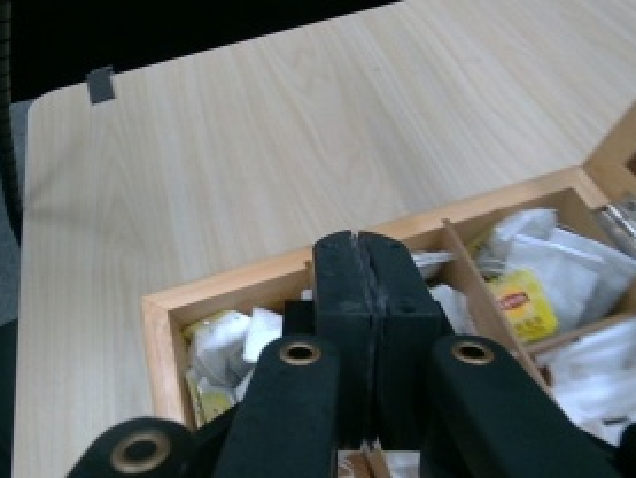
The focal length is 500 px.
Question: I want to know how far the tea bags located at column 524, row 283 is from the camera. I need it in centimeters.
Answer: Depth: 22.9cm.

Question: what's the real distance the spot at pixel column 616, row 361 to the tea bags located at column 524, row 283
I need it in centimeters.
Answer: Just about 4.8cm.

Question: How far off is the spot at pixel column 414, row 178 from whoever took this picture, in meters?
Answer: Close to 0.357m.

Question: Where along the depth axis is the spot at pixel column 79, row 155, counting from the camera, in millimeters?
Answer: Estimated at 396mm.

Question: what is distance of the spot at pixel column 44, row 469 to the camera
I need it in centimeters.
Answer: Its depth is about 26.0cm.

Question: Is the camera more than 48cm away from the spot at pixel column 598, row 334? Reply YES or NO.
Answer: NO

